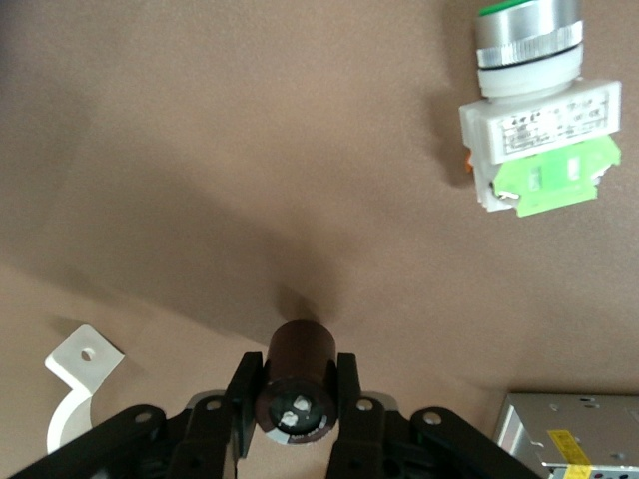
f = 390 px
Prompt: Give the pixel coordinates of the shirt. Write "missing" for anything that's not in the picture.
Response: missing

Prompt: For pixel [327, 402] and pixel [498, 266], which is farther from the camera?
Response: pixel [498, 266]

